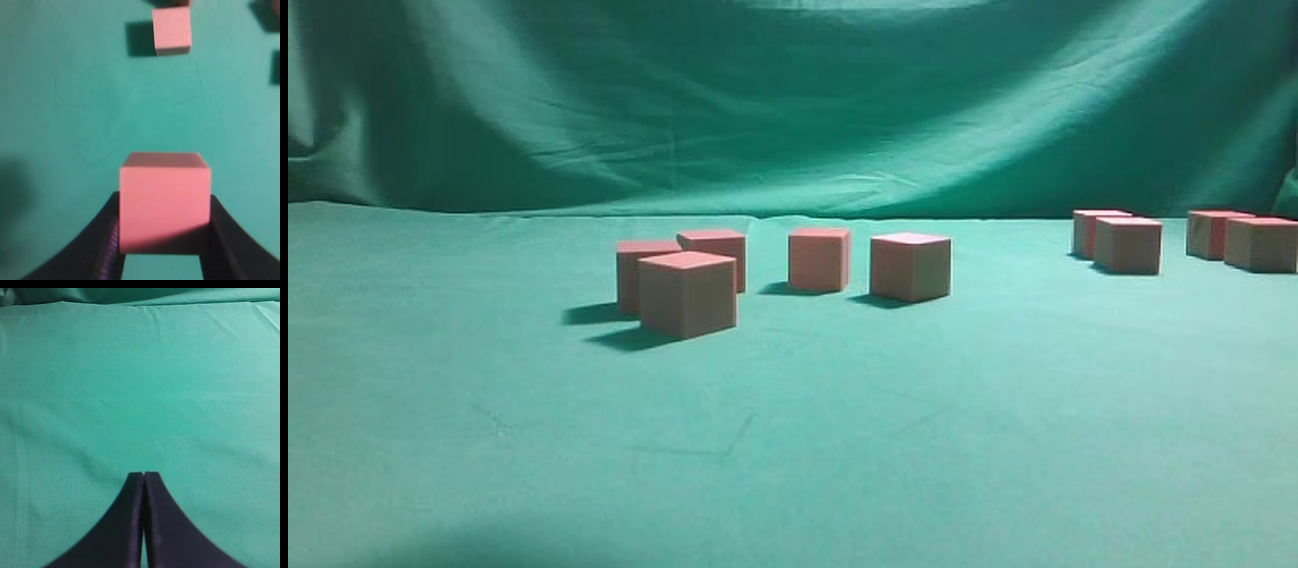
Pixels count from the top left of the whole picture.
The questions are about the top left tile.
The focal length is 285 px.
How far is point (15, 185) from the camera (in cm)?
26.8
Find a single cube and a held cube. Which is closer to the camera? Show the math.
Single cube: pixel (171, 31), depth ≈ 23.1 cm
Held cube: pixel (164, 201), depth ≈ 9.5 cm
Comparison: 9.5 < 23.1
Answer: held cube
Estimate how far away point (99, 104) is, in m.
0.263
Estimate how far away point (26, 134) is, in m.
0.266
